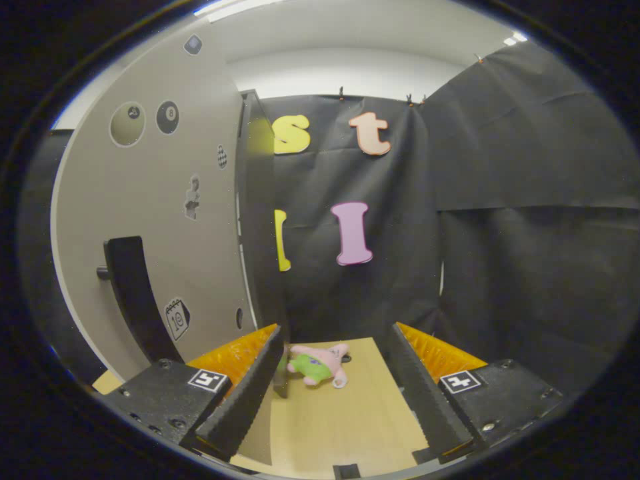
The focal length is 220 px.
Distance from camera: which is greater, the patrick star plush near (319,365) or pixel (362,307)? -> pixel (362,307)
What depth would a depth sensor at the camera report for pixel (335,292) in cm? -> 94.9 centimetres
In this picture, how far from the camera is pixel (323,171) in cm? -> 91.3 centimetres
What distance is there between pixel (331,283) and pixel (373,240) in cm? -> 28.9 centimetres
